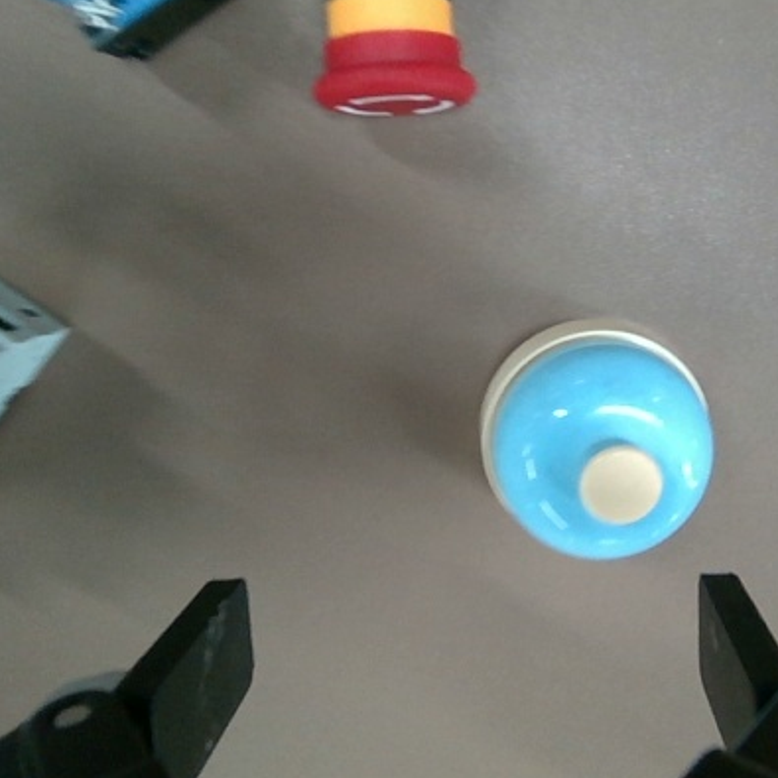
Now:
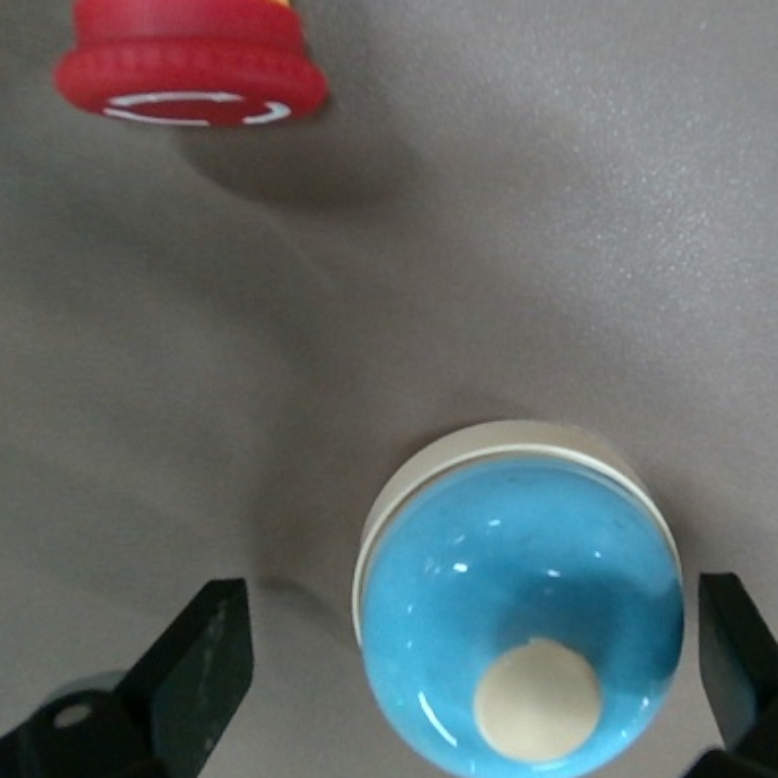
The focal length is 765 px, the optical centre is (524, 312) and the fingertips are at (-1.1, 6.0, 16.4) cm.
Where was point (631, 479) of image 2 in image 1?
[673, 357]
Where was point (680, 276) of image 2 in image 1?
[706, 216]
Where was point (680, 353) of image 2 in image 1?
[706, 271]
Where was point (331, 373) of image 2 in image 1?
[465, 288]
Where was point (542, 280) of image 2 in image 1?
[610, 220]
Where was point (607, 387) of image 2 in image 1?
[655, 295]
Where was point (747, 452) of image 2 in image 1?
[753, 341]
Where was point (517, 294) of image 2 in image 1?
[593, 230]
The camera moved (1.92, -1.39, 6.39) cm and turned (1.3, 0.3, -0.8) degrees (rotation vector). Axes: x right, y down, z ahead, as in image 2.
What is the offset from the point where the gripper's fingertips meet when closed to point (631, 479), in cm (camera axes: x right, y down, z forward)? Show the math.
Match in image 1: (673, 357)
Lens distortion: small
Without the rotation = (673, 357) rotated by (-1.3, -0.3, 0.8) degrees = (668, 376)
Shift in y = 376 − 479 = -103 px
Pixels from centre = 376 − 312 = 64 px
Depth = (focal length × move down − pixels from centre × move ahead) / shift = (765 × (-1.39) − 64 × 6.39) / (-103) = (-1063.35 − 408.96) / (-103) = -1472.31 / (-103) = 14.3 cm
Right of the camera = (x − centre x) × depth / focal length = (631 − 524) × 14.3 / 765 = 2.0 cm
Down from the camera = (y − centre y) × depth / focal length = (479 − 312) × 14.3 / 765 = 3.1 cm
From the fingertips = (right, down, depth) − fingertips = (2.0, 3.1, 14.3) − (-1.1, 6.0, 16.4) = (3.1, -2.9, -2.1) cm
If I closed now, would that point be between the fingertips? no
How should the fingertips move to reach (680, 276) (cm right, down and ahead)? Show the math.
Match in image 1: (706, 216)
Lens distortion: small
Without the rotation = (706, 216) rotated by (-1.3, -0.3, 0.8) degrees = (703, 236)
Shift in y = 236 − 276 = -40 px
Pixels from centre = 236 − 312 = -76 px
Depth = (focal length × move down − pixels from centre × move ahead) / shift = (765 × (-1.39) − (-76) × 6.39) / (-40) = (-1063.35 − (-485.64)) / (-40) = -577.71 / (-40) = 14.4 cm
Right of the camera = (x − centre x) × depth / focal length = (680 − 524) × 14.4 / 765 = 2.9 cm
Down from the camera = (y − centre y) × depth / focal length = (276 − 312) × 14.4 / 765 = -0.7 cm
From the fingertips = (right, down, depth) − fingertips = (2.9, -0.7, 14.4) − (-1.1, 6.0, 16.4) = (4.0, -6.7, -2.0) cm
If I closed now, would that point be between the fingertips? no
